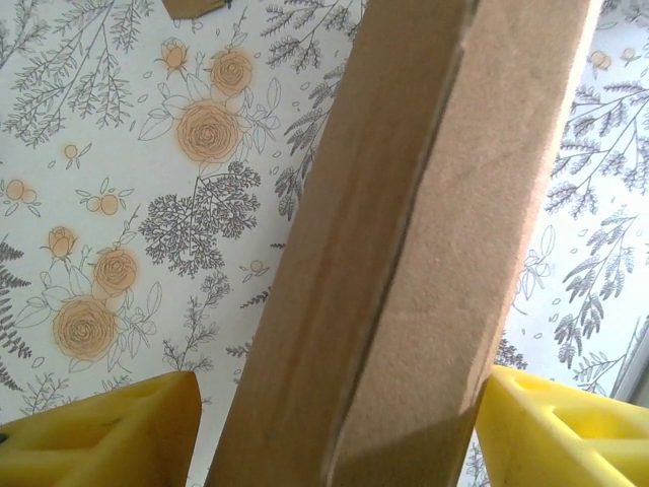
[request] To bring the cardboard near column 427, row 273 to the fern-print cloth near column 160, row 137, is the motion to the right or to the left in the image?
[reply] left
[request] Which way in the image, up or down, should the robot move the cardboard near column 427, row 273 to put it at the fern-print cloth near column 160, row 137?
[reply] up
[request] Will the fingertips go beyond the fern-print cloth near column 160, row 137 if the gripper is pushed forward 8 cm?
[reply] no
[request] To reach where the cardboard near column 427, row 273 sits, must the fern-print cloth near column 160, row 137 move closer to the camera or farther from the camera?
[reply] closer
